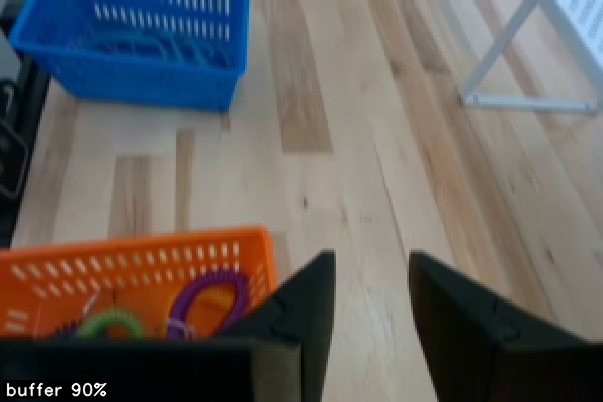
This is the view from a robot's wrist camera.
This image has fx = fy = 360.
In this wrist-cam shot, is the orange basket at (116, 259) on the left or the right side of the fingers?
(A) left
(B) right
A
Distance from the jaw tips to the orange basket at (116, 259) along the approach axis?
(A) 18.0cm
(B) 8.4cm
B
